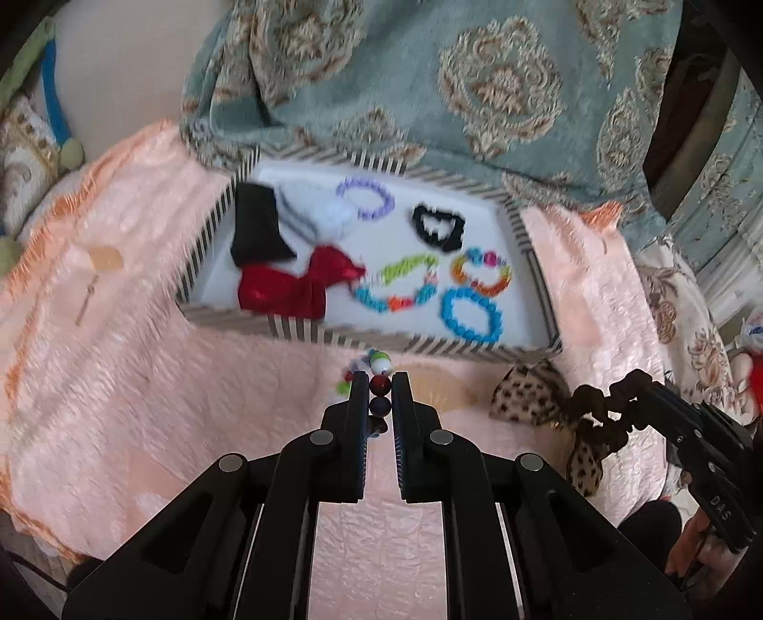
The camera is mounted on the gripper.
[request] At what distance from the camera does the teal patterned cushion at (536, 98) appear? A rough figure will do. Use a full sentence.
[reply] The estimated depth of the teal patterned cushion at (536, 98) from the camera is 13 in.
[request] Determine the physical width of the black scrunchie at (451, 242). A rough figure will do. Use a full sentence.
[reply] The breadth of the black scrunchie at (451, 242) is about 2 in.
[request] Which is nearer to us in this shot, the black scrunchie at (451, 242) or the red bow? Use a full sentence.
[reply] Comparing the black scrunchie at (451, 242) and the red bow, the smaller distance from the camera belongs to the red bow.
